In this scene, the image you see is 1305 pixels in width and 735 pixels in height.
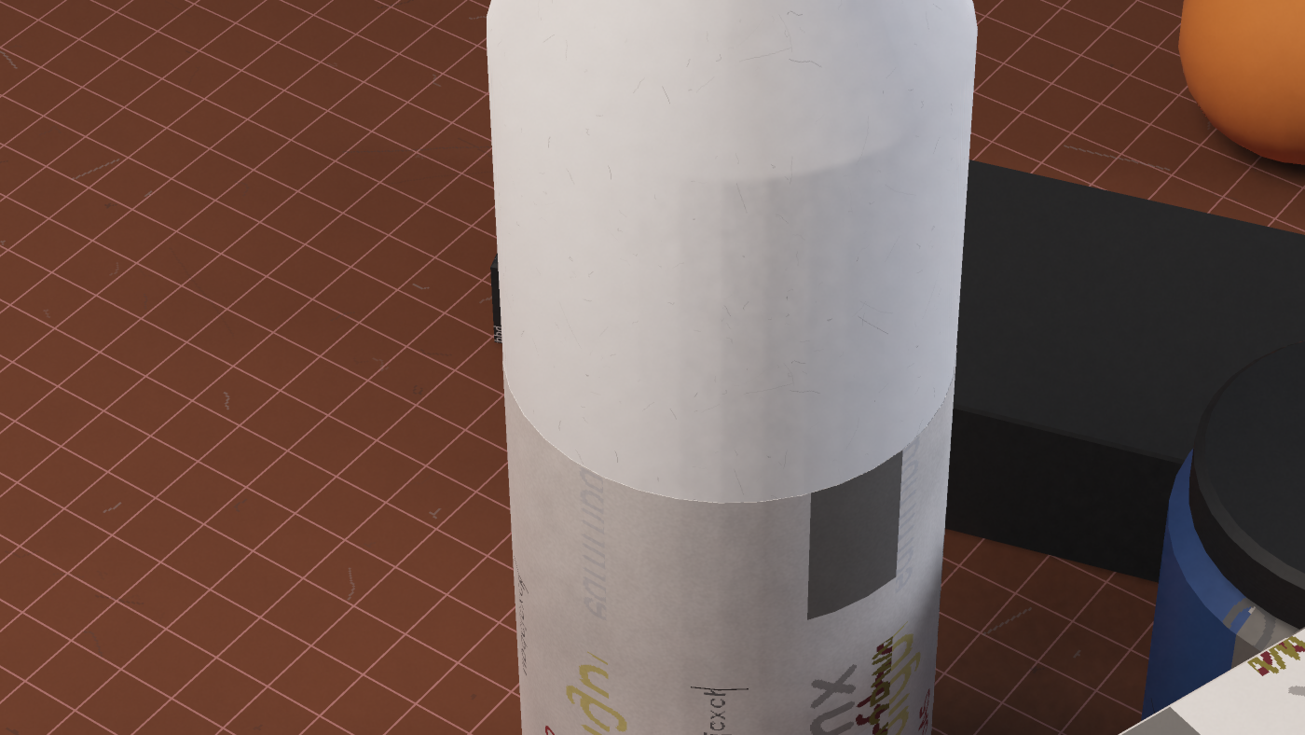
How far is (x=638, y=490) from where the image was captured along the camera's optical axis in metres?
0.653

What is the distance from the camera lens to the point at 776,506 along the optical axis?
0.652 m

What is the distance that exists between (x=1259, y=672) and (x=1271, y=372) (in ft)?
0.550

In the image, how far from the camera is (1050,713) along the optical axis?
32.21 inches

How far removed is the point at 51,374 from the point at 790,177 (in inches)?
14.06

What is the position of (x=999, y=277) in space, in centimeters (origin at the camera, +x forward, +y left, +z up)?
(86.7, -8.6, 2.2)

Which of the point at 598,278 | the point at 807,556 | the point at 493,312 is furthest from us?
the point at 493,312

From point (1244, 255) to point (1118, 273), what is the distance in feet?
0.107

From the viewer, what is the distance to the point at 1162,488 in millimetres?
826

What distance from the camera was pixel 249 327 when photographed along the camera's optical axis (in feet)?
3.015

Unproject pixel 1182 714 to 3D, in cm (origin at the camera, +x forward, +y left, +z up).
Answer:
(55.8, -8.4, -5.5)

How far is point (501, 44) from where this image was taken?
0.621 metres

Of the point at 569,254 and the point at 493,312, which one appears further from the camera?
the point at 493,312

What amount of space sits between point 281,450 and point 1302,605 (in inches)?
11.81

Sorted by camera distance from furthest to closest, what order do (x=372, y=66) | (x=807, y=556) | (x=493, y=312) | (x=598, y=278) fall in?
(x=372, y=66)
(x=493, y=312)
(x=807, y=556)
(x=598, y=278)

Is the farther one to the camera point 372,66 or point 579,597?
point 372,66

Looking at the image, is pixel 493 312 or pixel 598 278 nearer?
pixel 598 278

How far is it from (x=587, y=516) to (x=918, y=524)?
6.6cm

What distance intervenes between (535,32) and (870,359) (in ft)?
0.283

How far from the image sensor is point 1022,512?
0.848m

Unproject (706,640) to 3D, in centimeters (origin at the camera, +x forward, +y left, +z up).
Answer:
(67.6, -1.0, -5.2)

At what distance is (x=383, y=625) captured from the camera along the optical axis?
0.841m

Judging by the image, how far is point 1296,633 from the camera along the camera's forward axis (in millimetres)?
570
